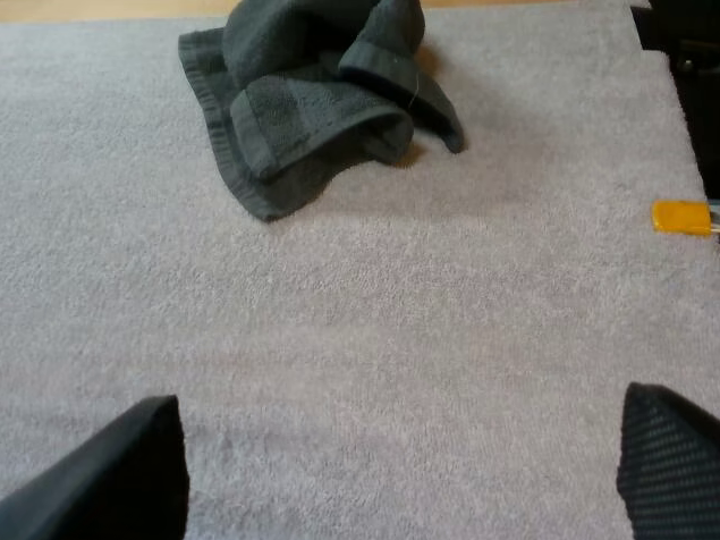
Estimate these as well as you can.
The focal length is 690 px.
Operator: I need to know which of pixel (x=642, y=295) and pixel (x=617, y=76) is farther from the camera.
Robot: pixel (x=617, y=76)
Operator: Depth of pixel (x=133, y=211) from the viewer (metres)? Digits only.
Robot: 0.516
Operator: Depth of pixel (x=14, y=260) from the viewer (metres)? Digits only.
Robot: 0.493
